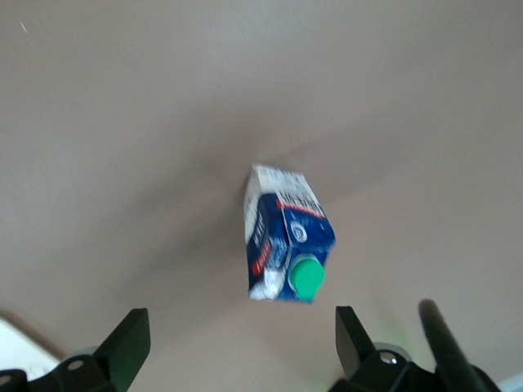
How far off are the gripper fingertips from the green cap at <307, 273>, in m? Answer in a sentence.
The green cap at <307, 273> sits 0.124 meters from the gripper's fingertips.
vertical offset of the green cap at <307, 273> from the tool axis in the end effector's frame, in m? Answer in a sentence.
In the end effector's frame, the vertical correction needed to align with the green cap at <307, 273> is 0.021 meters down.
